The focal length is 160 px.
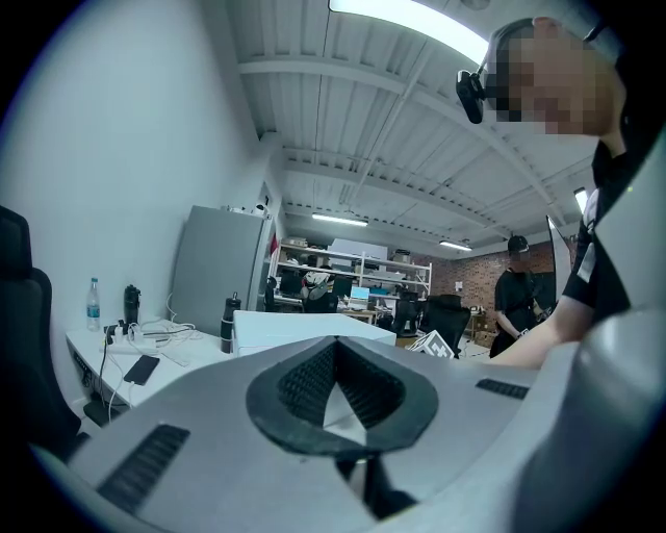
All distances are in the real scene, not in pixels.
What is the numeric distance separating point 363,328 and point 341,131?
2119 mm

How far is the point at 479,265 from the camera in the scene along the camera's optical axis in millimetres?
3677

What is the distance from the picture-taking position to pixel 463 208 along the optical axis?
8.389 ft

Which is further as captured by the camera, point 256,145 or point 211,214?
point 256,145

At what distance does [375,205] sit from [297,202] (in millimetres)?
1817

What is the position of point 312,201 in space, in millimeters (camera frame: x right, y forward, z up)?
(-490, 3460, 1391)

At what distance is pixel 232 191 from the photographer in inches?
52.93

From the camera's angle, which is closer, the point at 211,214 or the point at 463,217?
the point at 211,214

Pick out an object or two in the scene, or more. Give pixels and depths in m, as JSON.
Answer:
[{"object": "microwave", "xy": [302, 328], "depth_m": 0.425}]

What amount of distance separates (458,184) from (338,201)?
2302 millimetres

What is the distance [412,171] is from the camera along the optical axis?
2.043 meters

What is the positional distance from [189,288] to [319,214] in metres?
2.725

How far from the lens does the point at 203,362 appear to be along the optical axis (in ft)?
1.490

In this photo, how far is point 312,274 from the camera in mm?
1789

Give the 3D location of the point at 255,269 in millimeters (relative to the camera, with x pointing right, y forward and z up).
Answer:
(-465, 876, -42)

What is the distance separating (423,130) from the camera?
1338mm

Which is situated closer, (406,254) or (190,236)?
(190,236)

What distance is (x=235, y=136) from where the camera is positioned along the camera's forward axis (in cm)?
109.9
